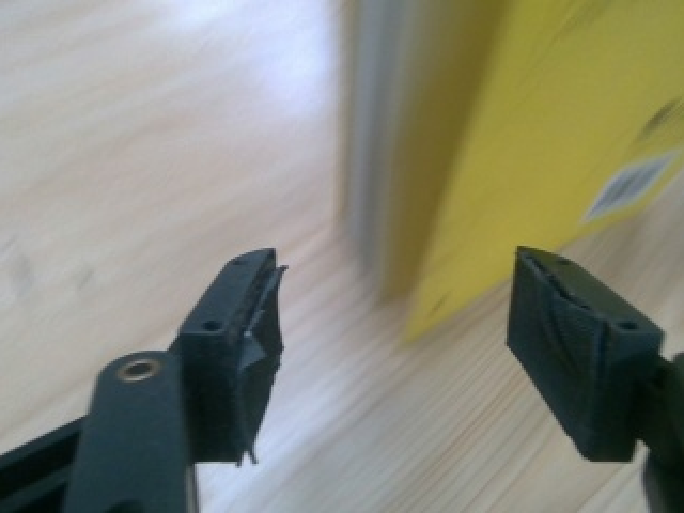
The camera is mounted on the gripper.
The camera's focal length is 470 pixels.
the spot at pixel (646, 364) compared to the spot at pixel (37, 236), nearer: the spot at pixel (646, 364)
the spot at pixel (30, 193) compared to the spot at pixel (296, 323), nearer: the spot at pixel (296, 323)
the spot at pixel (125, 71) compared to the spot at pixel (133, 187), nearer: the spot at pixel (133, 187)
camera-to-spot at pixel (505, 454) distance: 6.4 inches
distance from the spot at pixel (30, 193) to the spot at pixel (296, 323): 5.7 inches
